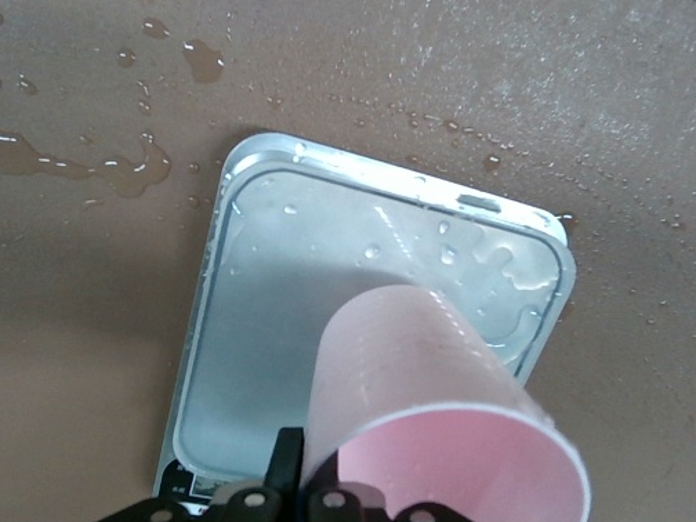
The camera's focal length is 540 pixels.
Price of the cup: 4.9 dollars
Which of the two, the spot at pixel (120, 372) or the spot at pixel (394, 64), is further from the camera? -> the spot at pixel (120, 372)
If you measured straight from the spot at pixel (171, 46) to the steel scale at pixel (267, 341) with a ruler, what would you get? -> 12.0cm
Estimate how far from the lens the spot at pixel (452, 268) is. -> 20.8cm
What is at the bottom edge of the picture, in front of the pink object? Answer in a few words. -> Your black gripper.
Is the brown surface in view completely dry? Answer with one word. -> No
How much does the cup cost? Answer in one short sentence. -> The cup costs 4.9 dollars.
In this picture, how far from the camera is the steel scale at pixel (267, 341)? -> 21.2cm
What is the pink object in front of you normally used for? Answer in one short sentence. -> It is normally used for holding drinks.
